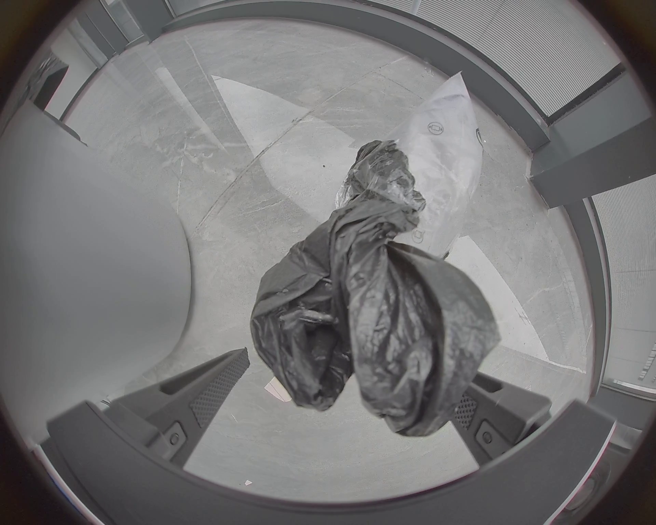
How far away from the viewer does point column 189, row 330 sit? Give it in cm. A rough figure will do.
13 centimeters
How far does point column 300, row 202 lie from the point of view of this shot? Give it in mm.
141 millimeters
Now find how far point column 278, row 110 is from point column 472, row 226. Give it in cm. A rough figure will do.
23 centimeters
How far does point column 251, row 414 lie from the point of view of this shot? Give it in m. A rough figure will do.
0.13 meters
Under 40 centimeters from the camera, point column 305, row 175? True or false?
true
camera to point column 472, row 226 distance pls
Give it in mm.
147 millimeters
